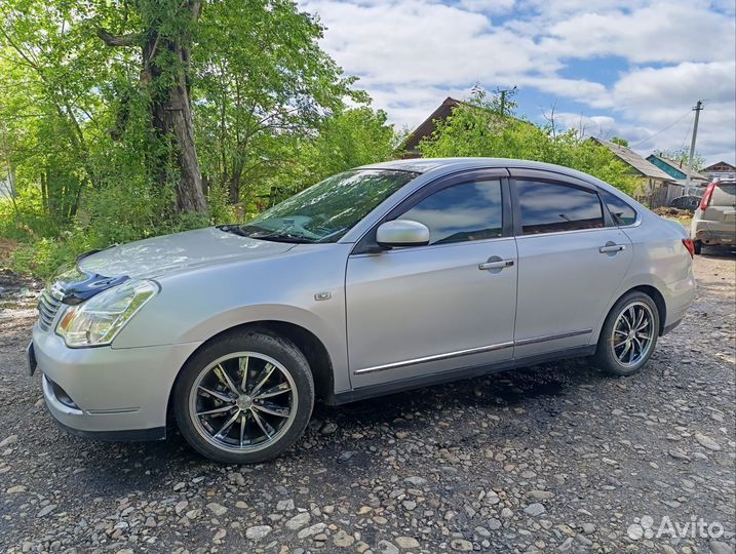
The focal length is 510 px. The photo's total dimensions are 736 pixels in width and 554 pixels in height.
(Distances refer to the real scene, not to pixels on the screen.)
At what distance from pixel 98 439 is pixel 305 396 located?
1.02m

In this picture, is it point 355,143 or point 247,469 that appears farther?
point 355,143

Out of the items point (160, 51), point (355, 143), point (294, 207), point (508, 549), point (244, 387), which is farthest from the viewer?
point (355, 143)

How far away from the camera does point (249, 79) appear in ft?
31.2

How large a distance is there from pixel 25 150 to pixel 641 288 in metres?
11.3

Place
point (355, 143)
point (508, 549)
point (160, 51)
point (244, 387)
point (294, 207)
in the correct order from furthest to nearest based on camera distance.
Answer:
point (355, 143) → point (160, 51) → point (294, 207) → point (244, 387) → point (508, 549)

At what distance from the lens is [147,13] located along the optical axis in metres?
6.37

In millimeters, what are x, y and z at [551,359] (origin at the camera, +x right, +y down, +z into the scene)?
(1319, 593, 3656)

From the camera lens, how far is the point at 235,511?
2346 mm

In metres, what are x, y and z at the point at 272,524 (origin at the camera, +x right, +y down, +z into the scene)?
(-0.43, 1.10, 2.27)

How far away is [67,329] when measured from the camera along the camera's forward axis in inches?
98.7

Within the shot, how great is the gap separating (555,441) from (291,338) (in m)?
1.71

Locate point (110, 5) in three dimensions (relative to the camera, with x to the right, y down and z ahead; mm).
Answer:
(-3663, -3860, 7238)

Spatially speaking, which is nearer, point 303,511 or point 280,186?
point 303,511

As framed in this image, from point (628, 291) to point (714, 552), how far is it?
2.13m

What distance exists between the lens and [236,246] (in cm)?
302

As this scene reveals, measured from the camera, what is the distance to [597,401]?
3.65 metres

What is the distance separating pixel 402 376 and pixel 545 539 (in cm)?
115

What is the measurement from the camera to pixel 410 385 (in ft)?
10.2

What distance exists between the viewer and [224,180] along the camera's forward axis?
1109 cm

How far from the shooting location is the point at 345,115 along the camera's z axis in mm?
12195

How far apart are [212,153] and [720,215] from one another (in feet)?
34.1

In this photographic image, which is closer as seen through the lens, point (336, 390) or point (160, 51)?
point (336, 390)
